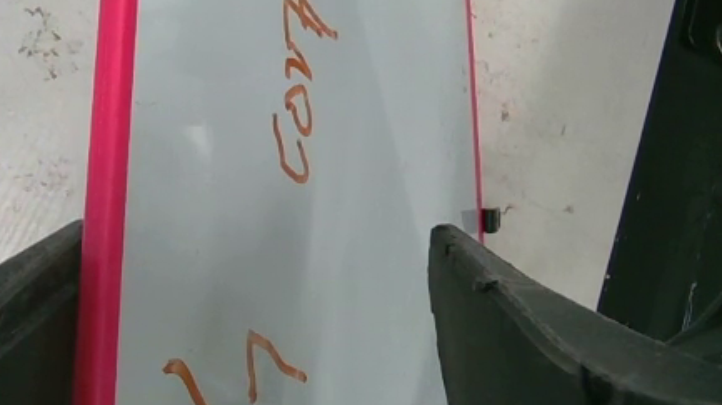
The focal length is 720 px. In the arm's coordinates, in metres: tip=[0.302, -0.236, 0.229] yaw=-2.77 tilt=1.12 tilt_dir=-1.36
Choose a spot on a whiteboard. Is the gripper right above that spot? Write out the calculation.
Whiteboard: pixel (282, 154)
Where the gripper would land: (243, 245)
Offset right in the picture ~ 0.015 m
Offset up in the picture ~ 0.027 m
Picture right, in the arm's axes = (cos(yaw), sin(yaw)) = (cos(-2.77), sin(-2.77)) = (-0.932, -0.363)
Picture up, in the arm's axes = (-sin(yaw), cos(yaw)) = (0.363, -0.932)
Move = offset right * picture right + offset up * picture up = 0.015 * (-0.932, -0.363) + 0.027 * (0.363, -0.932) = (-0.004, -0.031) m
Goal = tip + move = (0.302, -0.236) + (-0.004, -0.031) = (0.298, -0.267) m
Distance to move = sqrt((-0.004)**2 + (-0.031)**2) = 0.031 m
Lined up (within 0.02 m)? 0.031 >= 0.02, so no
